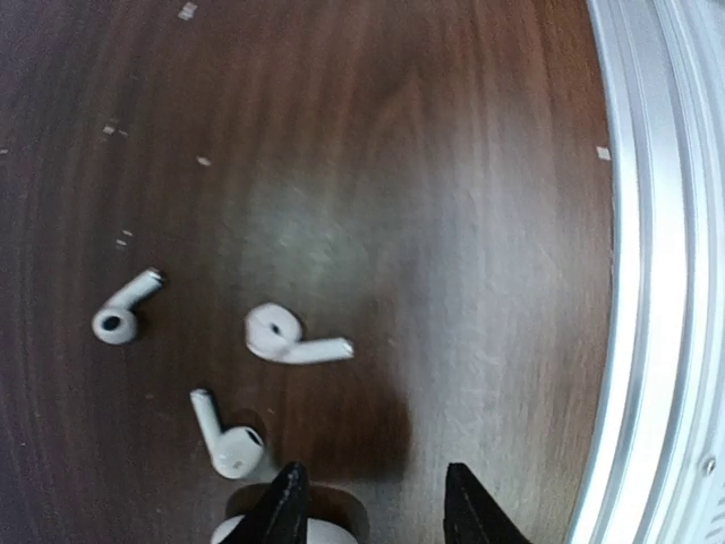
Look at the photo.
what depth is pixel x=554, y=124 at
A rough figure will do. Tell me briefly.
It's about 13 cm away.
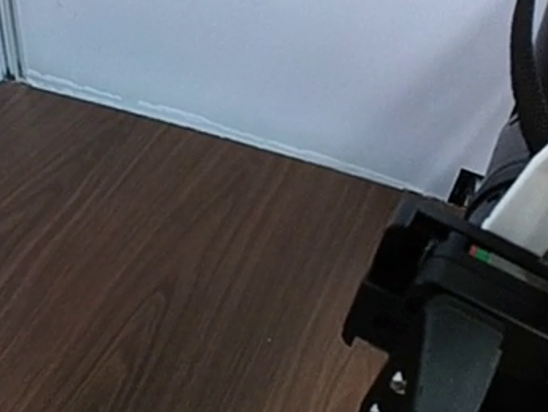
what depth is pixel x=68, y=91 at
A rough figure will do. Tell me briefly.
It's about 74 cm away.
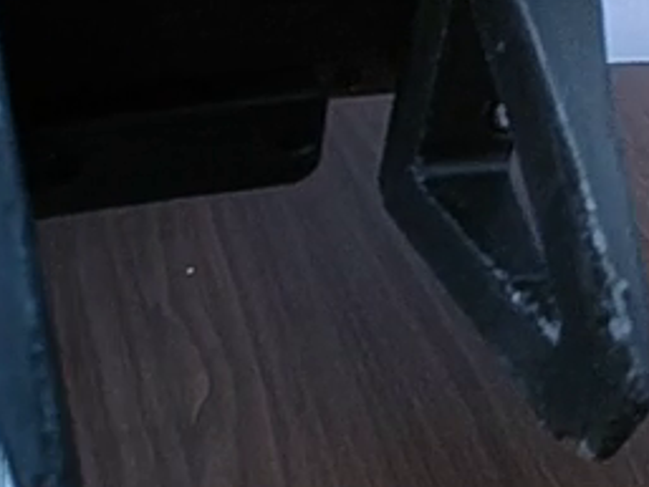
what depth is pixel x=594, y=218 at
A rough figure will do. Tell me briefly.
It's about 9 cm away.
